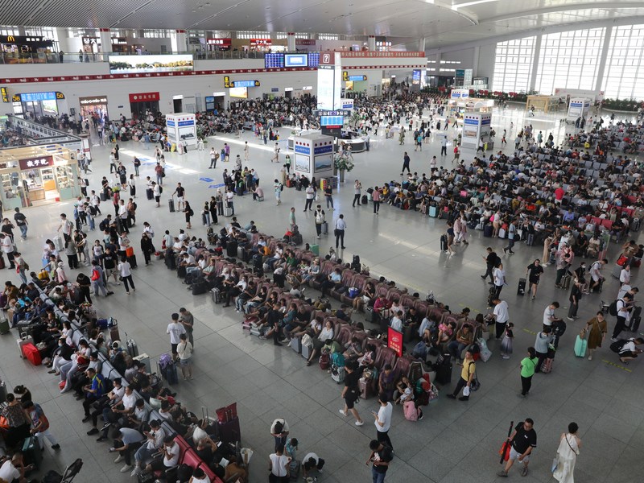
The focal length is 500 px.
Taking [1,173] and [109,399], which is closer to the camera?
[109,399]

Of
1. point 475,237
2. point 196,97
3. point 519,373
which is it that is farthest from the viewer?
point 196,97

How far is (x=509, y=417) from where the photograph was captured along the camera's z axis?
31.3 ft

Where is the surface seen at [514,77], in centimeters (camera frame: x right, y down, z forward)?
(2758, -2344, 7078)

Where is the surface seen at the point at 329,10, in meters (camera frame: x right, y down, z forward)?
(0.73, -22.18, 47.62)

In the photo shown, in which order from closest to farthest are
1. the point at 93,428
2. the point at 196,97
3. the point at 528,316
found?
the point at 93,428 < the point at 528,316 < the point at 196,97

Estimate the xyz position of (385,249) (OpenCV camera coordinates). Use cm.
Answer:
(227, 27, 1779)

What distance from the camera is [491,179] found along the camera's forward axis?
24286 mm

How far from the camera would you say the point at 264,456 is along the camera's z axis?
345 inches

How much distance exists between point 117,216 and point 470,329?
14.3 metres

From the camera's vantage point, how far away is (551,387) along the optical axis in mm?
10391

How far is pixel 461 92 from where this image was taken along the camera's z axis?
52.2 metres

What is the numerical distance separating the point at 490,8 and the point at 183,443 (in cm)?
5410

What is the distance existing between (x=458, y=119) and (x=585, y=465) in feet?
131

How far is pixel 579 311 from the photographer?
13439 mm

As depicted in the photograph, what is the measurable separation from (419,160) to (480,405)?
2425 cm

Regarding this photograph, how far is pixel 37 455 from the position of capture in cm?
851

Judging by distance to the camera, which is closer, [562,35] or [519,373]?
[519,373]

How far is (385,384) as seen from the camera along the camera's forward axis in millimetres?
10051

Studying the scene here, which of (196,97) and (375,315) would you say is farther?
(196,97)

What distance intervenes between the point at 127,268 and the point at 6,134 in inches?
955

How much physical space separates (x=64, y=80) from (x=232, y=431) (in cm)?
4135

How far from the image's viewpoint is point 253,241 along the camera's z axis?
16820mm
